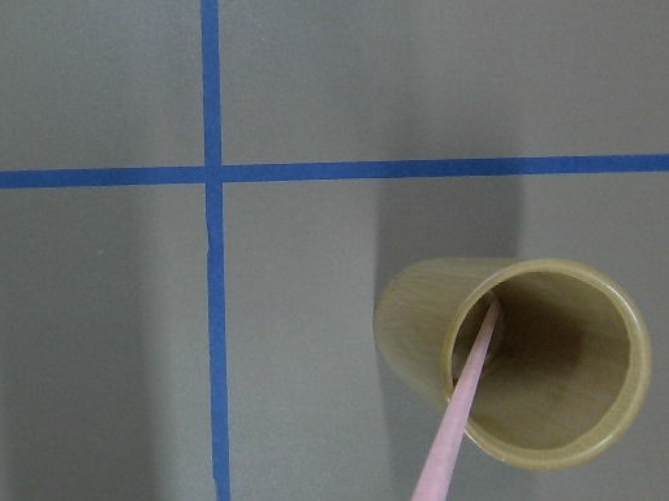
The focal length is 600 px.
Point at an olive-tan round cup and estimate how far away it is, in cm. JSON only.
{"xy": [564, 380], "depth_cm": 27.8}
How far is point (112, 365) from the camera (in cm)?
35.9
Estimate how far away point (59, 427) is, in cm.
36.0
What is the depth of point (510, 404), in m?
0.29
